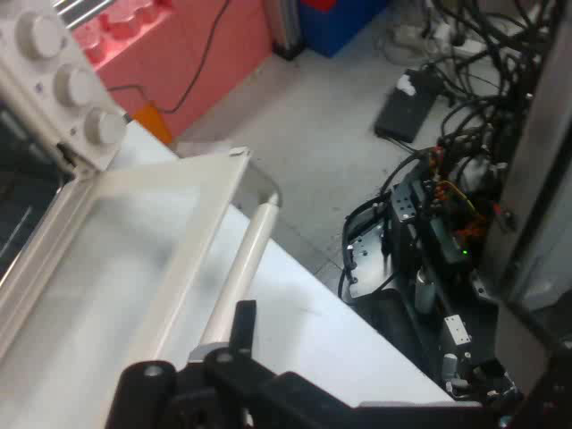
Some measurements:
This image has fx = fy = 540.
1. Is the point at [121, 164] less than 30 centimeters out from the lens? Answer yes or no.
No
